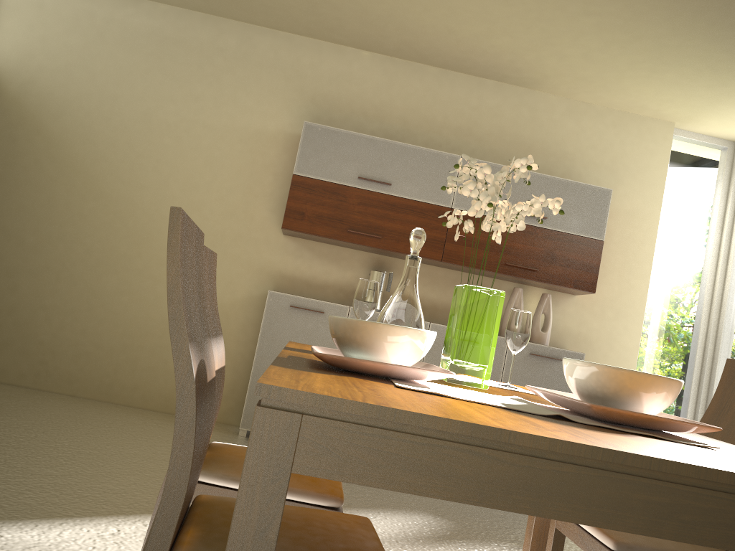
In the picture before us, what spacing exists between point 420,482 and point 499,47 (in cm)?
420

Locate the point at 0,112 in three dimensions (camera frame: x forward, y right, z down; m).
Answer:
(4.66, -2.69, -1.19)

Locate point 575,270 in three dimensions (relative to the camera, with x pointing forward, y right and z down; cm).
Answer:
(463, 151, -4)

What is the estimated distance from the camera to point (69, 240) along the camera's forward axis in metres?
4.64

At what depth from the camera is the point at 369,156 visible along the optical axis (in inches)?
179

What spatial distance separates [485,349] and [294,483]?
1.89 ft

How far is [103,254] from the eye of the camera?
4.66 meters

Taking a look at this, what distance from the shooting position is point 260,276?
4754 mm

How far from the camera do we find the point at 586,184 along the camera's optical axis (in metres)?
4.68

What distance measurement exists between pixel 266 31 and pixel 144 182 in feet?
4.87

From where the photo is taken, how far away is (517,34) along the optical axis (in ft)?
13.9

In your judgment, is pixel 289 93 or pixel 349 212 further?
pixel 289 93

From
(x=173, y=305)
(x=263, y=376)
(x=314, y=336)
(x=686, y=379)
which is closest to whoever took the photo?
(x=263, y=376)

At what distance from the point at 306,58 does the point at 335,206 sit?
1274mm

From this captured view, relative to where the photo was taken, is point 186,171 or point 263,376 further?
point 186,171

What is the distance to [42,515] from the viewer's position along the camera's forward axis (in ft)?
7.52

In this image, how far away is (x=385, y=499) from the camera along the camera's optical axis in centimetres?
344

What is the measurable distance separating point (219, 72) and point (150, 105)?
57cm

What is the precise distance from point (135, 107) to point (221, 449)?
3.71 m

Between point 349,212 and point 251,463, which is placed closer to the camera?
point 251,463

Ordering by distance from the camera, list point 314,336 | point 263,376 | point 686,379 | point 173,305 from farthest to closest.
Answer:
point 686,379
point 314,336
point 173,305
point 263,376

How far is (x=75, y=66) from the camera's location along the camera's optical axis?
15.5ft

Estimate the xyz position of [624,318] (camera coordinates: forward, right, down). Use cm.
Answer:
(499, 201, 34)
